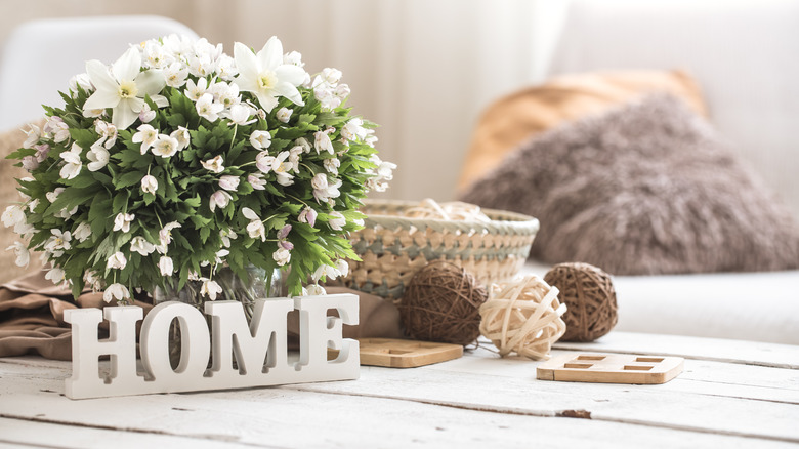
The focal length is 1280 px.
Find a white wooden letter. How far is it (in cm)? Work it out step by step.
Position in the image: (103, 348)
Edge pixels: (84, 395), (117, 308)
Size in the image = √((117 - 84)² + (395 - 308)²) = 93 px
Physical size ≈ 6.1 cm
Distance from the camera = focal length × physical size / size in the image = 1280 × 6.1 / 93 = 84.0 cm
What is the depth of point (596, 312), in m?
1.029
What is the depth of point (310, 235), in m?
0.872
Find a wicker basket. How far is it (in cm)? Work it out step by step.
Position in the image: (431, 243)
Edge pixels: (349, 261), (534, 237)
Size in the image = √((534 - 349)² + (261 - 237)²) = 187 px
Physical size ≈ 15.3 cm
Distance from the camera = focal length × physical size / size in the image = 1280 × 15.3 / 187 = 104.7 cm
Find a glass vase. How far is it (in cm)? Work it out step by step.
Position in the image: (227, 293)
Edge pixels: (169, 327), (281, 273)
Size in the image = √((281 - 169)² + (327 - 273)²) = 124 px
Physical size ≈ 8.6 cm
Distance from the camera = focal length × physical size / size in the image = 1280 × 8.6 / 124 = 88.8 cm
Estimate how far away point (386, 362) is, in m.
0.945
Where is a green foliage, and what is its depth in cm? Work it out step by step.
Position in the image: (194, 190)
Edge pixels: (22, 205), (378, 180)
Size in the image = √((378 - 22)² + (205 - 180)²) = 357 px
Physical size ≈ 23.6 cm
Distance from the camera = focal length × physical size / size in the image = 1280 × 23.6 / 357 = 84.6 cm
